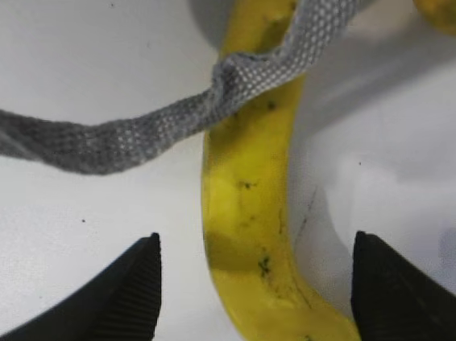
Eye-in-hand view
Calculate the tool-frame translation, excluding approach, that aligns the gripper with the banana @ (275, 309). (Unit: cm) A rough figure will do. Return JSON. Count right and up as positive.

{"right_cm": 1, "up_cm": -3}

